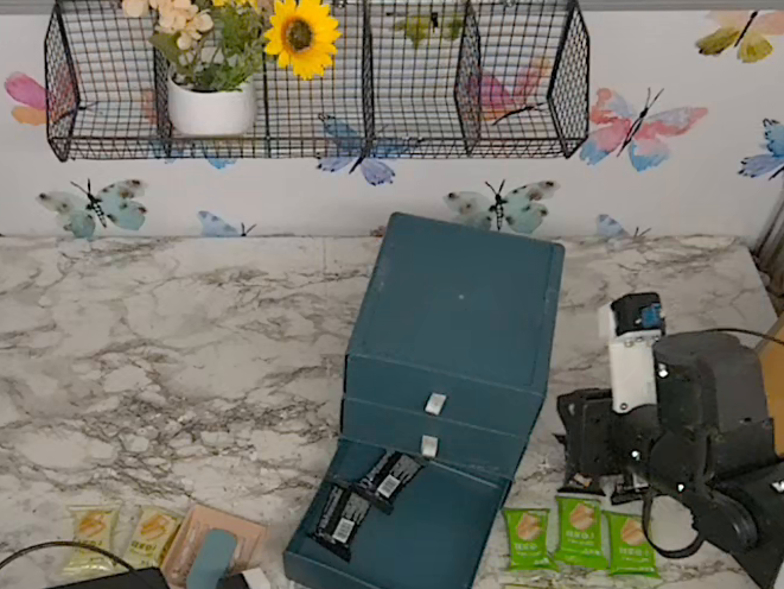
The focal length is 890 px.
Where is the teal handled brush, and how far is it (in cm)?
(214, 562), 93.4 cm
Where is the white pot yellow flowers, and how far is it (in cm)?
(222, 20), 86.9 cm
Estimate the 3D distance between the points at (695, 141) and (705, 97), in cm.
7.5
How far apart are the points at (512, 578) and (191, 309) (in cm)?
52.0
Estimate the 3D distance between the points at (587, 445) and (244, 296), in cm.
57.4
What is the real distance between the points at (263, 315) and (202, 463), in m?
0.233
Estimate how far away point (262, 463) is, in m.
1.024
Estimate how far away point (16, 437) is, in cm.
105.0
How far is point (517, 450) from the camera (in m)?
0.889
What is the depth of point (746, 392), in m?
0.589
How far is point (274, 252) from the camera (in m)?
1.239
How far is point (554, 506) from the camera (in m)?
0.981
